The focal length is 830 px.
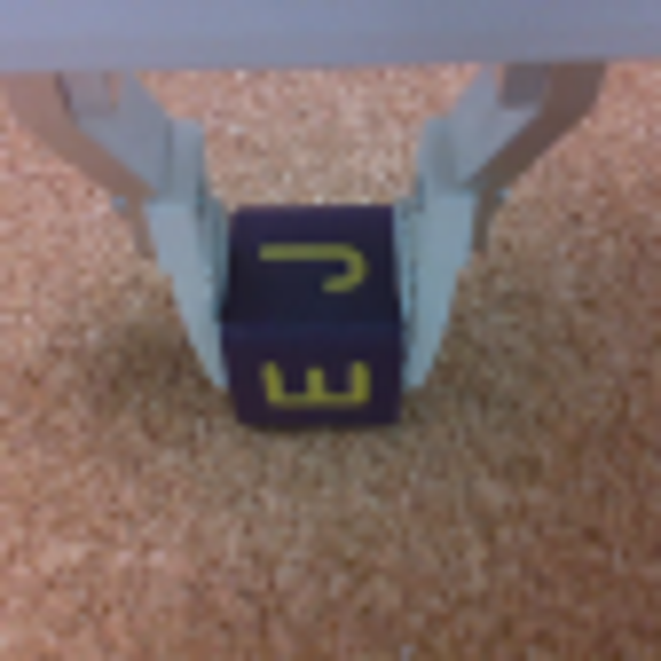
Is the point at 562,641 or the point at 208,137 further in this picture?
the point at 208,137

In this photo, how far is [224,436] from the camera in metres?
0.18

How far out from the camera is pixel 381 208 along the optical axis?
18.0 centimetres

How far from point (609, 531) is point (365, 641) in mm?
53

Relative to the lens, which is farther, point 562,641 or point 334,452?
point 334,452

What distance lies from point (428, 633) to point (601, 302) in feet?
0.29

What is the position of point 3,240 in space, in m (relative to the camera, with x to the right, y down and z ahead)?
(-0.091, -0.025, 0.226)

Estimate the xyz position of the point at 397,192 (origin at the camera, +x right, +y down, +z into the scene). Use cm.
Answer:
(1.6, -3.8, 22.7)

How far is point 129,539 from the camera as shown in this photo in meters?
0.17

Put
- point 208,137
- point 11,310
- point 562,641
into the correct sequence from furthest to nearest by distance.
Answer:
point 208,137, point 11,310, point 562,641

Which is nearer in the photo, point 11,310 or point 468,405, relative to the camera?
point 468,405

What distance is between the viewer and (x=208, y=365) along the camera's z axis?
18.0 cm

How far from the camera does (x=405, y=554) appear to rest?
165mm

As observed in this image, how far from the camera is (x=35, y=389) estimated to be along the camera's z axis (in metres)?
0.20

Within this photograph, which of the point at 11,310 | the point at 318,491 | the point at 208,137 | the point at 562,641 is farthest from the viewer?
the point at 208,137

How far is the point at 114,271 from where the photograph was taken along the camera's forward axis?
0.710ft

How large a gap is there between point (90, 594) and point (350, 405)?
0.215 feet

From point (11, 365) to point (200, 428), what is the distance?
52 millimetres

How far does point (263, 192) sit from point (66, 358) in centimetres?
7.0

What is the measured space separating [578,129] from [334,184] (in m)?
0.07

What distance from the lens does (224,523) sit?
0.563 feet

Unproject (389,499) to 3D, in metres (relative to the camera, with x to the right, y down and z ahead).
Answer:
(0.011, 0.035, 0.172)

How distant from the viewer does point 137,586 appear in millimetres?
165
